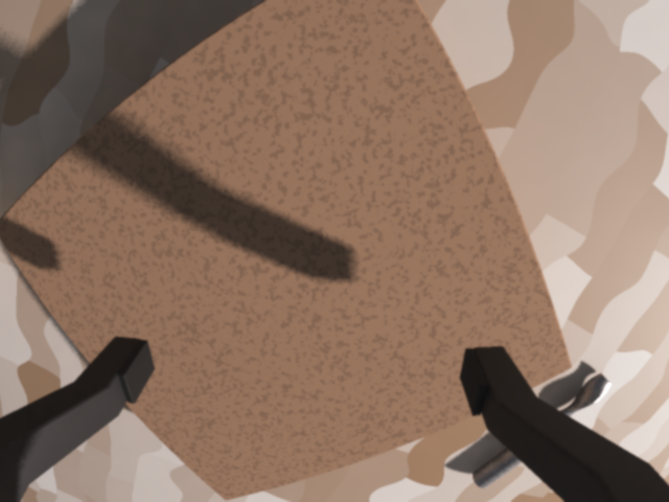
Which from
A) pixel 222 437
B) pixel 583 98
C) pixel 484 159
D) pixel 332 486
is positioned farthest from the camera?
pixel 332 486

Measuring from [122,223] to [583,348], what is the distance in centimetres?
19.5

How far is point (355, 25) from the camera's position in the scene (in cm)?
9.9

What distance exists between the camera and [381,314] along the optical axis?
0.129m

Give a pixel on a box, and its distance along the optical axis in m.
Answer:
[292, 243], 0.122 m

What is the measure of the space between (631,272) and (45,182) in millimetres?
230

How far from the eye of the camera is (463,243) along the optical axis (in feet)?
0.393

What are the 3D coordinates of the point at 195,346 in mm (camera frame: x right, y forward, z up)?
(-46, 136, -32)

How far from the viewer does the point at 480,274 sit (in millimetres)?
123

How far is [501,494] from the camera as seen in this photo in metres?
0.212

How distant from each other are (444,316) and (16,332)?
209mm

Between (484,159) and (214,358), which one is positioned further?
(214,358)

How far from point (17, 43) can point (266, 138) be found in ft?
0.415

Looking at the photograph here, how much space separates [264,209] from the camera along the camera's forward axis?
0.388ft

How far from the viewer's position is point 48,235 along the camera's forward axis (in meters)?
0.123

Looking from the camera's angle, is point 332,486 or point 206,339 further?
point 332,486

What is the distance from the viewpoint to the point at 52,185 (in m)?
0.117

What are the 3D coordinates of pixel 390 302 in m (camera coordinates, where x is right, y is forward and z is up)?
(0.017, 0.128, -0.016)
